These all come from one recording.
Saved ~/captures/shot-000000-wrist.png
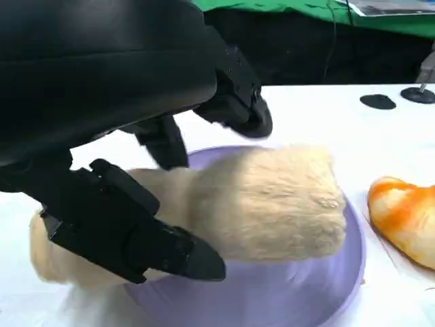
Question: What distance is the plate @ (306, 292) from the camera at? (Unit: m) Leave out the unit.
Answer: 0.190

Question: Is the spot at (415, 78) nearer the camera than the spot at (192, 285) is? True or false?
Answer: false

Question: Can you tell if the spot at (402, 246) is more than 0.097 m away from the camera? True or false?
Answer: true

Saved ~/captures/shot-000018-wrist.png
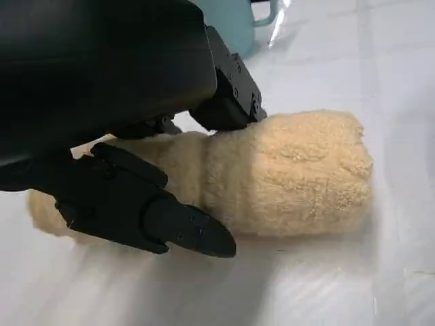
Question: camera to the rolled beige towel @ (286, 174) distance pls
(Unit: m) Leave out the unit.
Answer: 0.119

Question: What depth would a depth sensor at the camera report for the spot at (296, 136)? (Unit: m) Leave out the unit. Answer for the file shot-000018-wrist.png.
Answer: 0.123

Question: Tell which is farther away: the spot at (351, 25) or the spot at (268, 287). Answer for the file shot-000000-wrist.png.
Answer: spot at (351, 25)

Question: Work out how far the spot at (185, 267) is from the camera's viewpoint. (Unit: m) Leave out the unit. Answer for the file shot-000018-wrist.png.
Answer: 0.155

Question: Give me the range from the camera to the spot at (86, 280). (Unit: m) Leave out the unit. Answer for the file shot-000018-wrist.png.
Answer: 0.172

